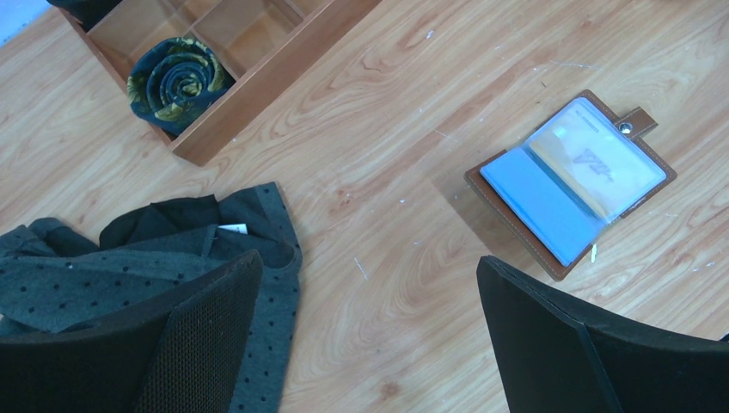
Need depth of the surface at (650, 154) from the camera. Answer: about 30.4 cm
Less than 70 cm between the lens and the dark dotted cloth at pixel (87, 268)? Answer: yep
Point to the card holder, then give the depth in centimetres. Answer: (571, 181), 30.5 cm
